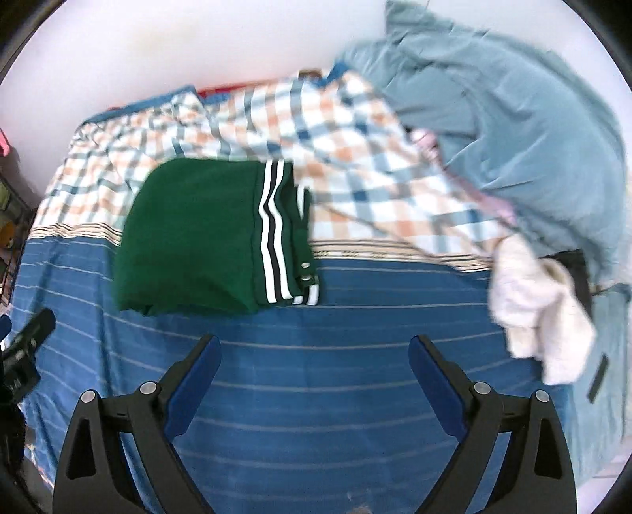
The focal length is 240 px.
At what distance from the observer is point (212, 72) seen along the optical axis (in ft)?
1.71

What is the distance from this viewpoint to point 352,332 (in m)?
0.43

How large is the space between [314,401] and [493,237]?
0.52m

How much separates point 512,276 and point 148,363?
77.7 centimetres

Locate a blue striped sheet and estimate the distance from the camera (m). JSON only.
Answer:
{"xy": [356, 395], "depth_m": 0.384}

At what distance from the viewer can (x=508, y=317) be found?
0.41 meters

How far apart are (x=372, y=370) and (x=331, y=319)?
0.12 meters

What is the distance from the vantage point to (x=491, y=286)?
0.46 m

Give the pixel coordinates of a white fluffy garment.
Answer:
[533, 305]

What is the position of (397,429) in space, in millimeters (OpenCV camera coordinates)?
(151, 302, 359)

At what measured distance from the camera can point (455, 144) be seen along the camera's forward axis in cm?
45.6

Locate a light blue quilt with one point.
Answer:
(514, 119)

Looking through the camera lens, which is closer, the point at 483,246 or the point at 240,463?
the point at 240,463

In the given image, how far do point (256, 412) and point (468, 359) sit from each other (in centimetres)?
42.9

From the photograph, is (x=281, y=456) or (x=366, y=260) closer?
(x=281, y=456)

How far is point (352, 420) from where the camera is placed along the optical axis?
1.200 ft

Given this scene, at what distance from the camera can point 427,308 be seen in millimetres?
451

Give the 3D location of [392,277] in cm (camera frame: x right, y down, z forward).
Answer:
(15.2, 2.2, 46.7)

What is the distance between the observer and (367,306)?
0.45 metres
